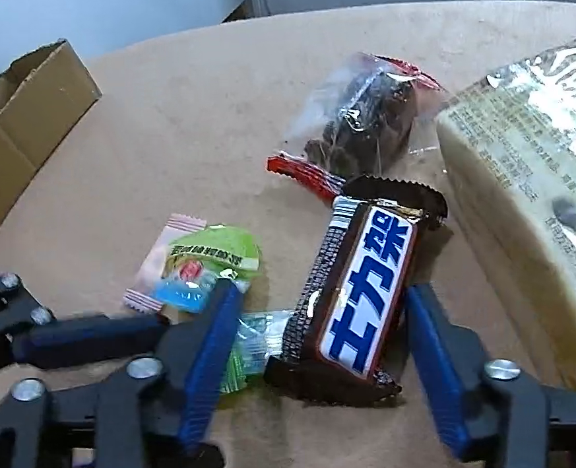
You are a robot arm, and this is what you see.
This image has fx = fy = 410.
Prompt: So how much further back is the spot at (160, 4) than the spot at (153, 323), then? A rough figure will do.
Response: approximately 42 cm

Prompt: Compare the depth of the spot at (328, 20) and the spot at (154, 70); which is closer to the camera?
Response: the spot at (328, 20)

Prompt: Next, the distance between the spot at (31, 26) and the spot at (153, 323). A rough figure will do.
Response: approximately 47 cm

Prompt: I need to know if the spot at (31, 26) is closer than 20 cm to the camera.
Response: no

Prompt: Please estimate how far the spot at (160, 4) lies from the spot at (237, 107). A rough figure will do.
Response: approximately 47 cm

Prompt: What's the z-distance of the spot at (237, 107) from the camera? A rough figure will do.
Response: approximately 23 cm

